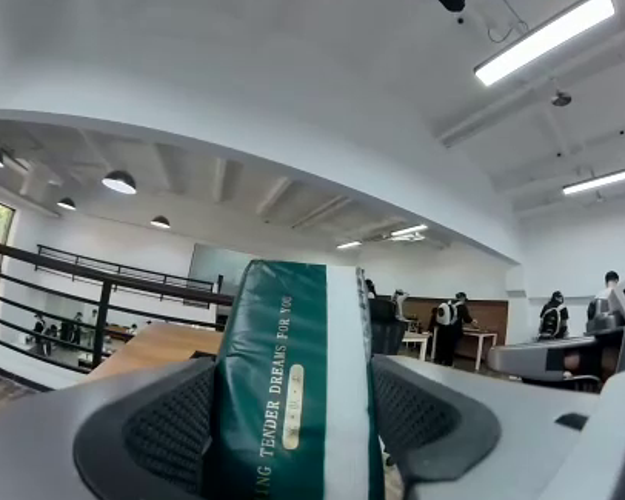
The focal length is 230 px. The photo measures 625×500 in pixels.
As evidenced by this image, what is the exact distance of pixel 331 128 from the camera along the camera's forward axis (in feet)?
7.090

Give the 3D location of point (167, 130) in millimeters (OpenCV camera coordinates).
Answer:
(-1103, -931, 1462)

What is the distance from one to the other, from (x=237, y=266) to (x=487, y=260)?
6.235m

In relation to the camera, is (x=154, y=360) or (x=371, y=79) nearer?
(x=154, y=360)

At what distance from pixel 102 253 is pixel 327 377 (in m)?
7.274

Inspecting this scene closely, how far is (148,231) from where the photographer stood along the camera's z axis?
539.2 cm

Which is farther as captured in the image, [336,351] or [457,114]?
[457,114]

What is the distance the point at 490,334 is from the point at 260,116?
214.84 inches

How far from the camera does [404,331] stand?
1.663 m

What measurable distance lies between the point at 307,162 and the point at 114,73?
194.7cm

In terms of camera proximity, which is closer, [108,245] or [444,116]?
[444,116]

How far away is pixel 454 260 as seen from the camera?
5135 mm

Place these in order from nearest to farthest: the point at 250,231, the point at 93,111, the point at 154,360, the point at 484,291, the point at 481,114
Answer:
the point at 154,360
the point at 93,111
the point at 481,114
the point at 484,291
the point at 250,231

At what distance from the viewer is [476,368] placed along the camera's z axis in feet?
12.337

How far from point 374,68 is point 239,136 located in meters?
1.844

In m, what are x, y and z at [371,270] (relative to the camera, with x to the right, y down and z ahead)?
(1.629, 0.549, 6.298)

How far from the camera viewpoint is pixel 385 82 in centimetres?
239.5

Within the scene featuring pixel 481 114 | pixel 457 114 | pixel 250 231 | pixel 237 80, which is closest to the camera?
pixel 237 80

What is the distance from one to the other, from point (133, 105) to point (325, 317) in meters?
2.246

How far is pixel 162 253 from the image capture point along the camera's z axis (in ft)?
18.101

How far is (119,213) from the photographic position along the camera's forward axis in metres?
4.944

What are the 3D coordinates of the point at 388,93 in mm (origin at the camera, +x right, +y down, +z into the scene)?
(994, -1976, 2556)

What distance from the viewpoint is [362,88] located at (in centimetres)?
240.3
